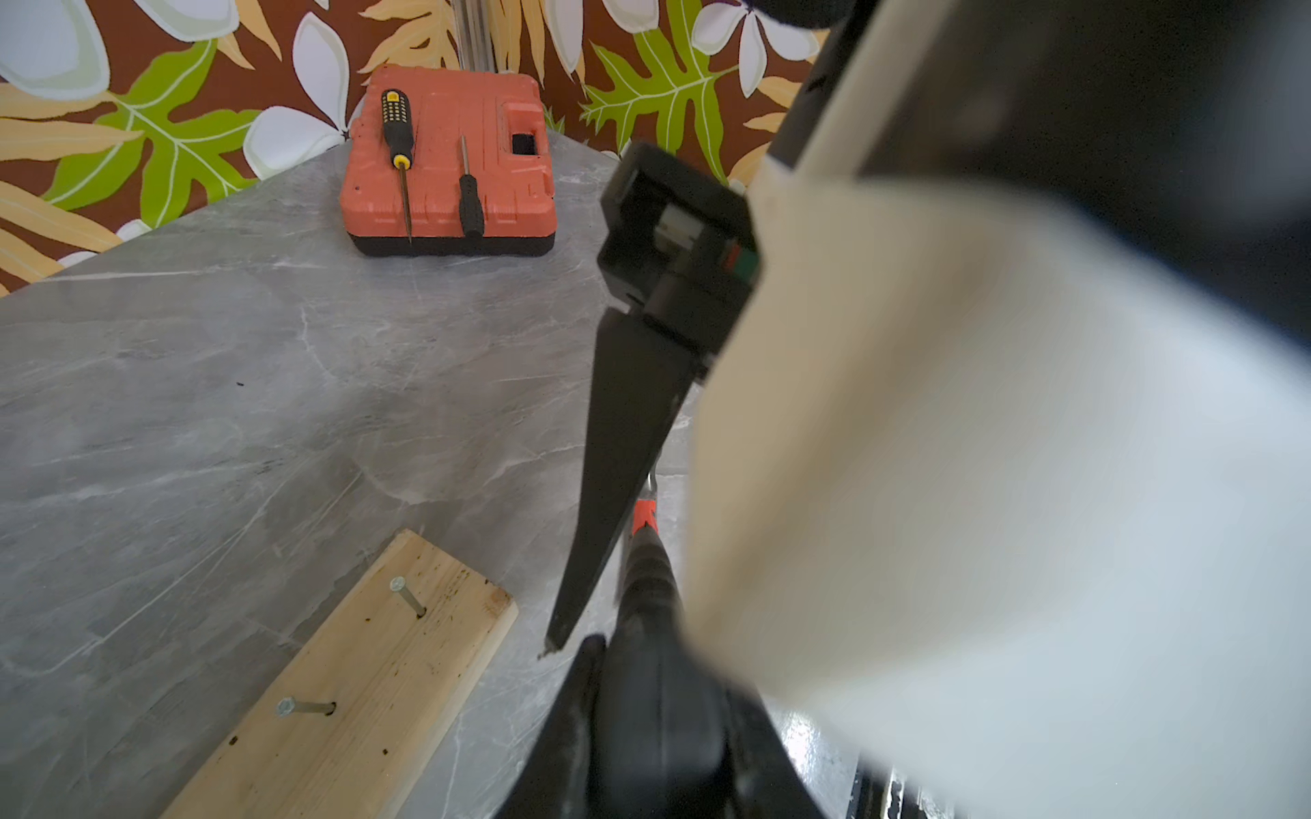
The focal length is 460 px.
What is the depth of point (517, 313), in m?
0.438
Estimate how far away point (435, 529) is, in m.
0.318
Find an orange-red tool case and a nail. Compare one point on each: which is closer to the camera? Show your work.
Orange-red tool case: at (485, 106), depth ~ 52.0 cm
Nail: at (289, 706), depth ~ 20.4 cm
Compare the depths: 20.4 < 52.0
Closer to the camera: nail
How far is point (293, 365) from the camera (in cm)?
37.2
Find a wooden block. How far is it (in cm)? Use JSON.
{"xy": [398, 667], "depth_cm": 24.0}
